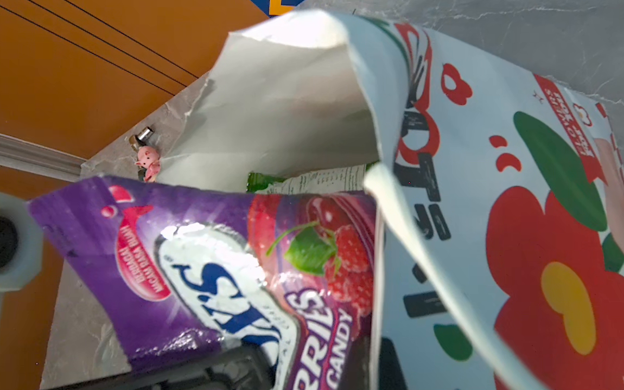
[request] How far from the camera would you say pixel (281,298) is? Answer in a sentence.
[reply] It's 118 mm away.
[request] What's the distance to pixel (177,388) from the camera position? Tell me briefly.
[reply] Roughly 130 mm.
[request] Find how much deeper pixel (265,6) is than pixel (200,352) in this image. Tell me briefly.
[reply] Something like 474 mm.
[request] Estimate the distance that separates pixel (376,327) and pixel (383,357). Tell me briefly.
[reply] Approximately 10 mm.
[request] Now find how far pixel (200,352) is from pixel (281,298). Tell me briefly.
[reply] About 37 mm apart.
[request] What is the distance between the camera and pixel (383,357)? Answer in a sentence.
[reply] It's about 87 mm away.
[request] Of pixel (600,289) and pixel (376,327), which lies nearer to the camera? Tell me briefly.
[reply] Pixel (376,327), I think.
